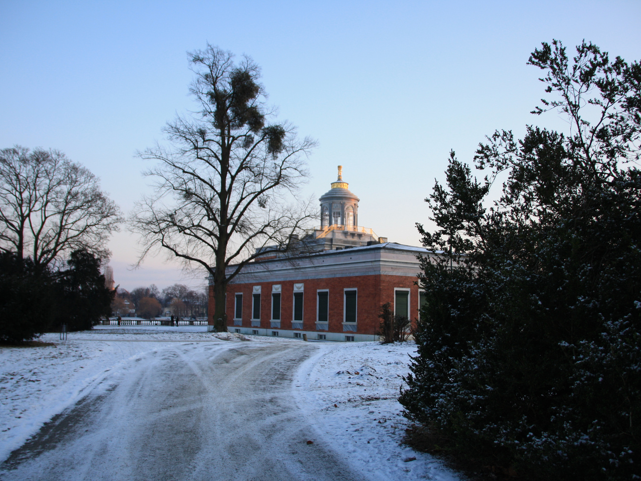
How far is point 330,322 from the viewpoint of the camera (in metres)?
35.2

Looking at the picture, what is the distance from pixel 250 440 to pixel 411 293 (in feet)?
90.3

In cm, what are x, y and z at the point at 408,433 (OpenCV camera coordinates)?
(119, 260, 668)

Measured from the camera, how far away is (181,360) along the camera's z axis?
15.0 m

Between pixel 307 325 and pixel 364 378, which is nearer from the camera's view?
pixel 364 378

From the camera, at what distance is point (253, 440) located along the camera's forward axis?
662 cm

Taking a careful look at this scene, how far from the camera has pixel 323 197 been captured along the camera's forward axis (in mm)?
52819

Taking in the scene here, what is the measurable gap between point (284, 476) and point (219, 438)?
1755mm

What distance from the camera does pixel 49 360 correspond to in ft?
46.1

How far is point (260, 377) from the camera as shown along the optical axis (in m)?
12.2

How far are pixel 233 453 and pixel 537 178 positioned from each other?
4922 mm

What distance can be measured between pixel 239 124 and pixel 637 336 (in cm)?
2820

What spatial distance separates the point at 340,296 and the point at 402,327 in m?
13.4

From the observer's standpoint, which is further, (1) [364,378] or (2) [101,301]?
(2) [101,301]

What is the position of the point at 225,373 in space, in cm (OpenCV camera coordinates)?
(-238, 336, 1258)

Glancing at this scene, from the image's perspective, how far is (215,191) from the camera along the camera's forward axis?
28775 mm

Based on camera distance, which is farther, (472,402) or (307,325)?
(307,325)

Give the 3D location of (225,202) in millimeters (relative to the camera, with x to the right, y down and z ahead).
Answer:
(-5484, -2182, 28981)

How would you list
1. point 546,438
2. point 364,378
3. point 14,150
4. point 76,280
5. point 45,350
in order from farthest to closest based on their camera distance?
1. point 76,280
2. point 14,150
3. point 45,350
4. point 364,378
5. point 546,438

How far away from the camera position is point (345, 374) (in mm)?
12660

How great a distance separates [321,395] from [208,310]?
4607 cm

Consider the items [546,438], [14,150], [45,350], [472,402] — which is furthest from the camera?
[14,150]

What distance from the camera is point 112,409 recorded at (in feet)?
28.0
